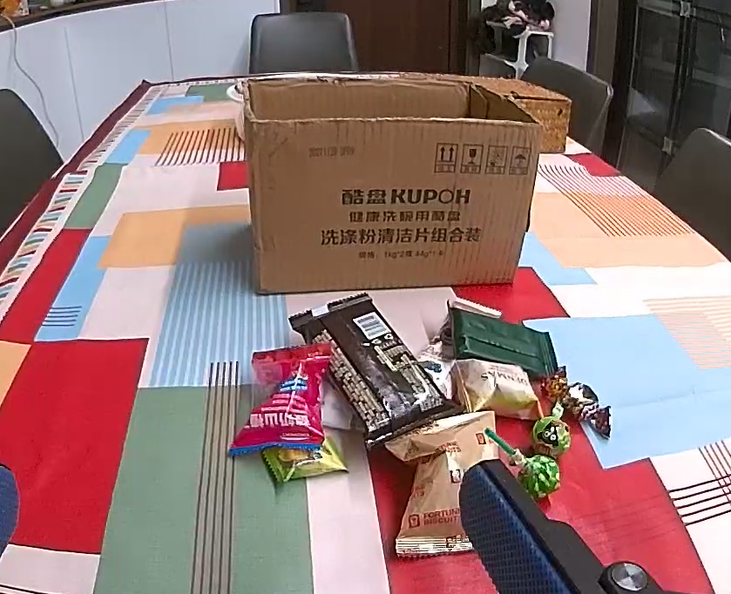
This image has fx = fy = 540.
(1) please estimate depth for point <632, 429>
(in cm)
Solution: 33.6
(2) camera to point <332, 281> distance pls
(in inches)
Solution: 17.3
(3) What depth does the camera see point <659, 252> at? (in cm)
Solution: 56.8
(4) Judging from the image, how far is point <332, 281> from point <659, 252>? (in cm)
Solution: 40.4
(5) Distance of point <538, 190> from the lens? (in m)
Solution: 0.685
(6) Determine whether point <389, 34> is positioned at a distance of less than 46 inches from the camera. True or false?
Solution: False.
